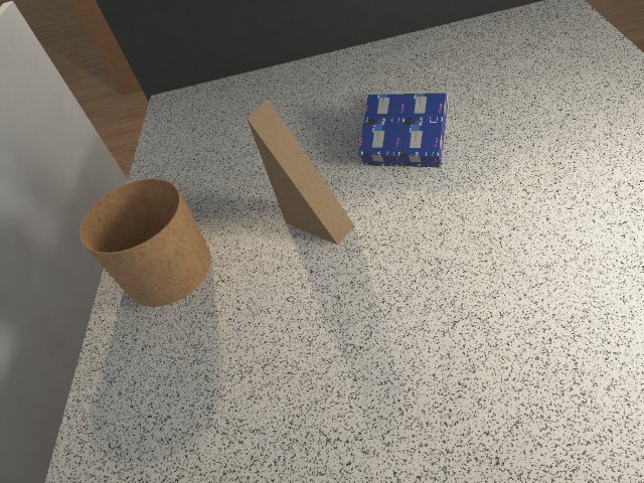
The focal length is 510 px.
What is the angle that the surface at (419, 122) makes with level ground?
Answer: 25 deg
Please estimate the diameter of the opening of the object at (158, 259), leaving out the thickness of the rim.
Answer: 5.3 inches
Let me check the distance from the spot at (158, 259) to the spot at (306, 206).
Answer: 8.0 inches
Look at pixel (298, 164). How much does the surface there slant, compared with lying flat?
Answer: 62 deg
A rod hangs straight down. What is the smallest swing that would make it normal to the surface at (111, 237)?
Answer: 88 deg
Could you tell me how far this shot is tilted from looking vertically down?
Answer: 44 deg
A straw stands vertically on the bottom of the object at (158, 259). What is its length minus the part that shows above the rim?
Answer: 4.5 inches
